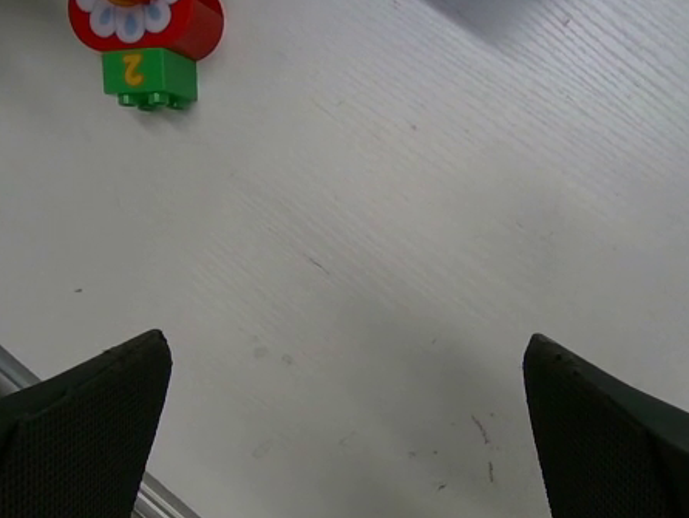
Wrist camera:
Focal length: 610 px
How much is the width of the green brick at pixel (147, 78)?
About 1.0 inches
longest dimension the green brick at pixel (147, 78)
About 1.6 inches
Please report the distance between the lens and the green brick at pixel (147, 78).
About 10.7 inches
